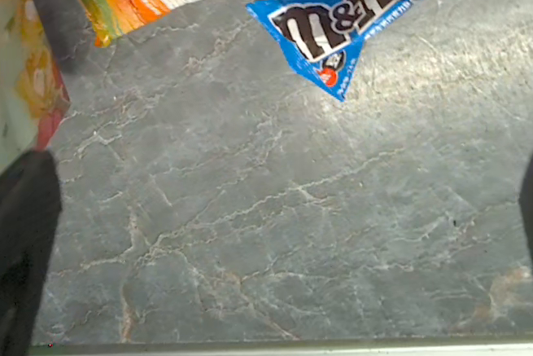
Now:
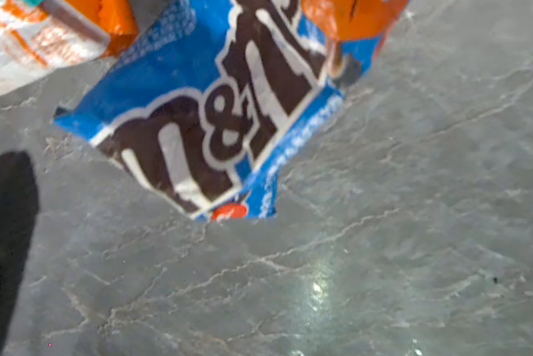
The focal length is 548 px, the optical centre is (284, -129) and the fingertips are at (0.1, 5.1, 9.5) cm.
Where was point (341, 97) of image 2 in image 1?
[410, 4]
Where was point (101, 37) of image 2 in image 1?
out of view
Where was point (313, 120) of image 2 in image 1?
[394, 13]
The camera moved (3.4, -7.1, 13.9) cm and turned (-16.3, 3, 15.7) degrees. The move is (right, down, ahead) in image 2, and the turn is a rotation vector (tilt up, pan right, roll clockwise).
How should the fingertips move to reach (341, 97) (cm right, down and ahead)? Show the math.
In image 1: (410, 4)
Lens distortion: small
With the camera's turn undone = (410, 4) rotated by (16.3, -3, -15.7) degrees = (387, -187)
Disparity in y = -187 - 97 = -284 px
Pixels from centre = -187 - (-129) = -58 px
Depth = (focal length * move down - pixels from centre * move ahead) / disparity = (548 * (-7.1) - (-58) * 13.9) / (-284) = (-3890.8 - (-806.2)) / (-284) = -3084.6 / (-284) = 10.9 cm
Right of the camera ≈ 1.1 cm
Down from the camera ≈ 4.2 cm
Offset = (right, down, depth) - fingertips = (1.1, 4.2, 10.9) - (0.1, 5.1, 9.5) = (1.0, -0.9, 1.4) cm
Would closing now pinch that exact spot? no
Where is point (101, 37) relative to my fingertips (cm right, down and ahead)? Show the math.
In image 1: out of view, so can't triangulate
Estimated depth ≈ 13.9 cm
Right of the camera ≈ -4.7 cm
Down from the camera ≈ 3.9 cm
Offset = (right, down, depth) - fingertips = (-4.7, 3.9, 13.9) - (0.1, 5.1, 9.5) = (-4.8, -1.2, 4.4) cm
Would closing now pinch that exact spot? no
